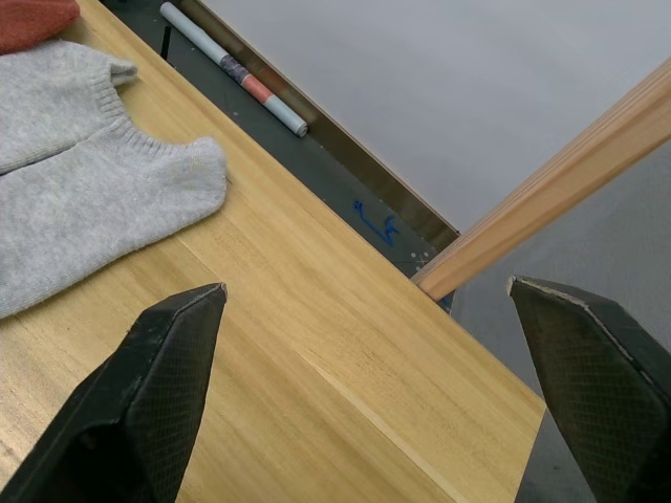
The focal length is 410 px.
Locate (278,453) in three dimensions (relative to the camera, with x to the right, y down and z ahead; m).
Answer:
(-0.029, 0.101, 0.201)

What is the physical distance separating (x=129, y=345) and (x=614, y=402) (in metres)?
0.080

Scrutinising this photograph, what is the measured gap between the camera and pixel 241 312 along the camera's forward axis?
0.235m

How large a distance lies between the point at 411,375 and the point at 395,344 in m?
0.021

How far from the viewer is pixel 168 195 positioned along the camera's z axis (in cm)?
25.7

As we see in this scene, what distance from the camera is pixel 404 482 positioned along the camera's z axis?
0.216 m

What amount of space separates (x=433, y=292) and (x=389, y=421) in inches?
5.08

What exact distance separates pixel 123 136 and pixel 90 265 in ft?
0.338

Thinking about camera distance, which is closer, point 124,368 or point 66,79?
point 124,368

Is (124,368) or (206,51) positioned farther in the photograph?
(206,51)

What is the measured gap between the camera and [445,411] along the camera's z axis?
24.7cm

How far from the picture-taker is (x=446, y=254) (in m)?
0.329

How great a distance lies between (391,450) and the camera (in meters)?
0.222

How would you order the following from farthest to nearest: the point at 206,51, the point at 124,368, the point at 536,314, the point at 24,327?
the point at 206,51 → the point at 24,327 → the point at 536,314 → the point at 124,368

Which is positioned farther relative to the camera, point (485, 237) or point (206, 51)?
point (206, 51)

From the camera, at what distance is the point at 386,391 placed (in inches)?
9.50

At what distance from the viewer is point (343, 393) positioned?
23.1cm

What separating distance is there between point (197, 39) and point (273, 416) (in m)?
1.277

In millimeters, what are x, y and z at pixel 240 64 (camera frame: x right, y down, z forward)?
(-286, -546, 1213)

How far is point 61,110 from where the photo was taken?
26.3 cm

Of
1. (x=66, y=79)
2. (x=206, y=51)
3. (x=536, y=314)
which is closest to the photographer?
(x=536, y=314)

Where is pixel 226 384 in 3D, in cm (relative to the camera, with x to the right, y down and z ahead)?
(-5.6, 7.0, 21.0)

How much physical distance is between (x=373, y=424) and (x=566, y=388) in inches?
6.51
